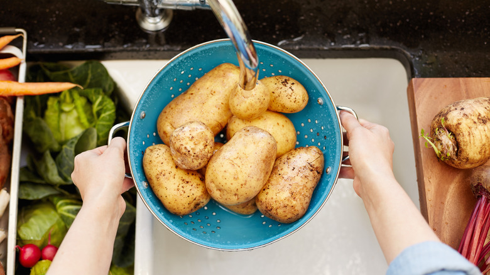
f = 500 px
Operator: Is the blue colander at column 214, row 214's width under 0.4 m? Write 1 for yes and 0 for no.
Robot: 1
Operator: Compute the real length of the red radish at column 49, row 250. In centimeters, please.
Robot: Probably 4 cm.
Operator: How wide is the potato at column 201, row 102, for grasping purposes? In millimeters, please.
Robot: Probably around 65 mm.
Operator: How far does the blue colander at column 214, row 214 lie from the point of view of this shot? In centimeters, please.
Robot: That's 63 cm.
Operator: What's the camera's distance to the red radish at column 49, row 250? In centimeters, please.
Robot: It's 65 cm away.
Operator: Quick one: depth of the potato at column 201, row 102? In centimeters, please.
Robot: I'd say 61 cm.
